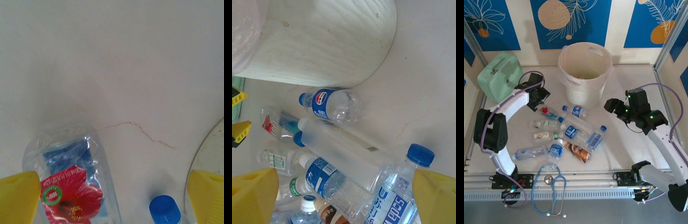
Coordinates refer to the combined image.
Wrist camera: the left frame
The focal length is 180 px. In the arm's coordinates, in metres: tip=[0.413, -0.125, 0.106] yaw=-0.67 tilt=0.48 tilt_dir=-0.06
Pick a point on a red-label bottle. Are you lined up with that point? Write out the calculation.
Red-label bottle: at (72, 186)
Spot straight below the gripper: (91, 152)
Gap right in the picture ≈ -0.015 m
Gap up in the picture ≈ -0.021 m
Picture right, in the arm's axes = (cos(yaw), sin(yaw)) = (cos(-0.67), sin(-0.67)) = (0.784, -0.621)
Picture up, in the arm's axes = (-sin(yaw), cos(yaw)) = (0.621, 0.784)
Move = gap right × picture right + gap up × picture up = -0.015 × (0.784, -0.621) + (-0.021) × (0.621, 0.784) = (-0.025, -0.007) m
Target = tip + move = (0.413, -0.125) + (-0.025, -0.007) = (0.388, -0.132) m
Distance to move = √((-0.025)² + (-0.007)²) = 0.026 m
Lined up (within 0.02 m)? 0.026 ≥ 0.02, so no
